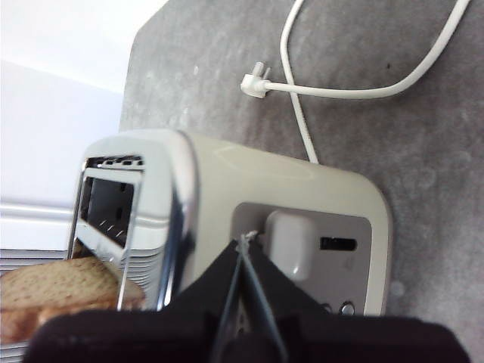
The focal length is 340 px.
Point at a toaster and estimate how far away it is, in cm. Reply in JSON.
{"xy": [165, 197], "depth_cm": 15.9}
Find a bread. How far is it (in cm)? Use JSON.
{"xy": [39, 293], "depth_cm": 21.0}
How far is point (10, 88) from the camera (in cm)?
135.7
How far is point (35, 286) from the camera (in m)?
0.219
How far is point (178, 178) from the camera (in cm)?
15.6
